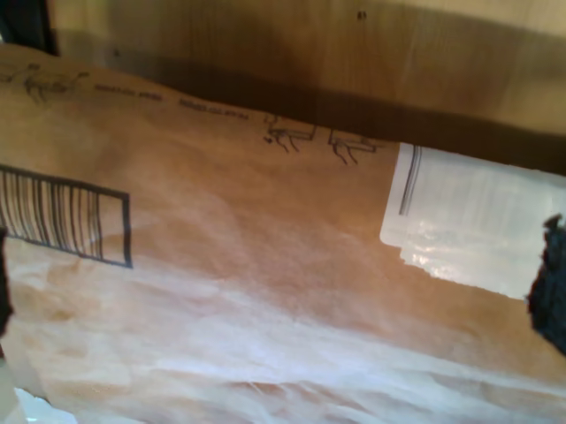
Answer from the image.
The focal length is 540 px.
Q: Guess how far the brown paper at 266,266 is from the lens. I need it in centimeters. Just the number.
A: 22.8
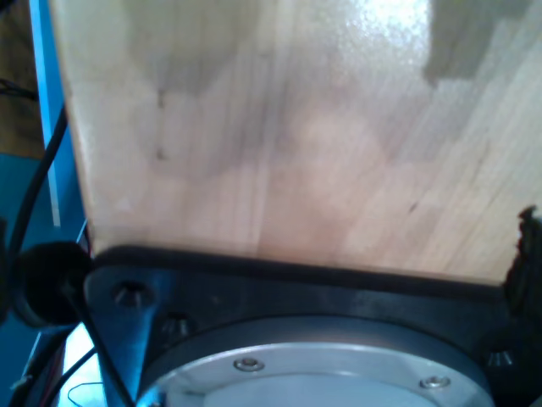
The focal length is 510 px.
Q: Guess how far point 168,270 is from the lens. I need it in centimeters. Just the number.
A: 13.8
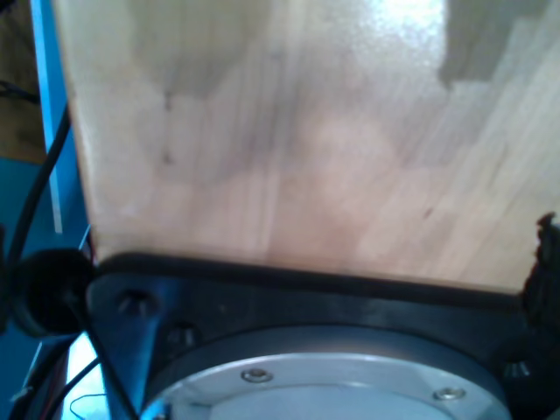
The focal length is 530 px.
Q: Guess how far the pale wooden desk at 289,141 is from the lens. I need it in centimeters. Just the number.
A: 11.3
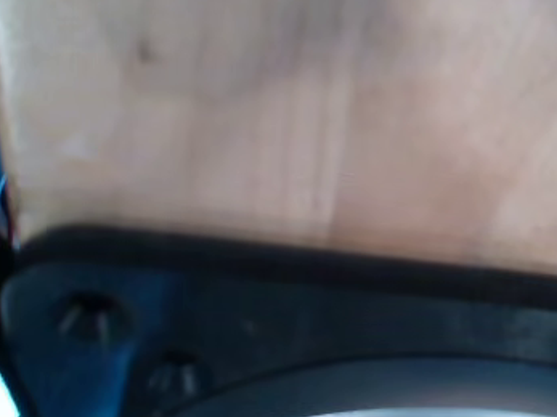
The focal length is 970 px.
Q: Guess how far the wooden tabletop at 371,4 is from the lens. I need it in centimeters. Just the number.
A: 11.0
